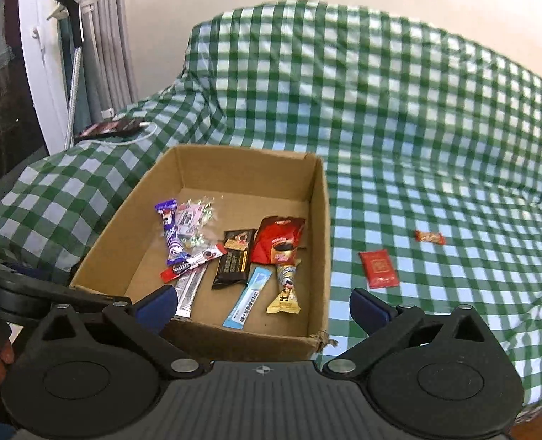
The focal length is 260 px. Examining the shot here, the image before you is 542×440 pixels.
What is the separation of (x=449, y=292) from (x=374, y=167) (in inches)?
15.18

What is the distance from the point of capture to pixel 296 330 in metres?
0.315

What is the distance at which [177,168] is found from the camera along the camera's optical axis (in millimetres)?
496

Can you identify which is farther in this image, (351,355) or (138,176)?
(138,176)

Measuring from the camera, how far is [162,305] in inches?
4.36

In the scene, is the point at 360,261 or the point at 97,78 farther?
the point at 97,78

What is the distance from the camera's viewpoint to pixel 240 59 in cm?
64.1

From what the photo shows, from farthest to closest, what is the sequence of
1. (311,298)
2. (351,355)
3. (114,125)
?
(114,125) → (311,298) → (351,355)

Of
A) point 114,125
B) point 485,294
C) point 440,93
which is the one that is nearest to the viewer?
point 485,294

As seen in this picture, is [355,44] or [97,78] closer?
[355,44]

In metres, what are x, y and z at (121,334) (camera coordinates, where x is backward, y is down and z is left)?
(-0.067, 0.035, 0.046)

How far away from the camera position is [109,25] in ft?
2.144

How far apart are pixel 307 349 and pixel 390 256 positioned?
301 mm

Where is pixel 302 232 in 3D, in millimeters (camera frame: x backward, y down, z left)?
(-426, 20, -50)

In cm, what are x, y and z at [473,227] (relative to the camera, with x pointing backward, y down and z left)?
(-49.7, 1.5, -48.3)

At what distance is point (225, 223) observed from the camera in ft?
1.519

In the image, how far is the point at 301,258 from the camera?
1.342 ft

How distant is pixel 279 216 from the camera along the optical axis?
0.483 meters

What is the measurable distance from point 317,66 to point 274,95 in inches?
5.60

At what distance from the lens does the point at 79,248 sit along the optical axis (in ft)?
1.026

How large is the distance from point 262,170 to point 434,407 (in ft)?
1.550

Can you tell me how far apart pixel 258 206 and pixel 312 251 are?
6.09 inches

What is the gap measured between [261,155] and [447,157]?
55.6 cm
